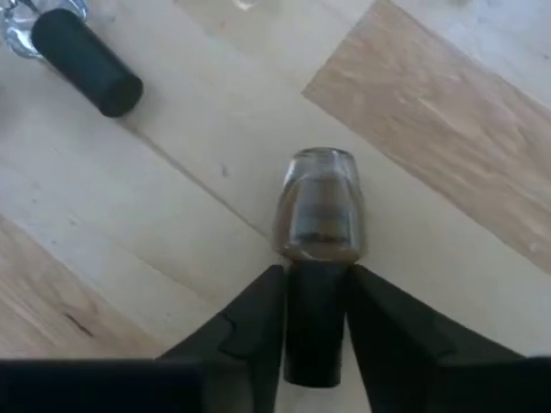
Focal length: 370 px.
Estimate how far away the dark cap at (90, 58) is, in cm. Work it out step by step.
Physical size ≈ 1.5 cm
Opposite edges: (69, 80), (104, 45)
Size in pixels = √((104 - 69)² + (80 - 45)²) = 49 px
Distance from the camera = focal length × physical size / size in pixels = 370 × 1.5 / 49 = 11.3 cm
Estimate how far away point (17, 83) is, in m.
0.117
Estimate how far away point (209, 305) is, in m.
0.108
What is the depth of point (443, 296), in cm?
11.0
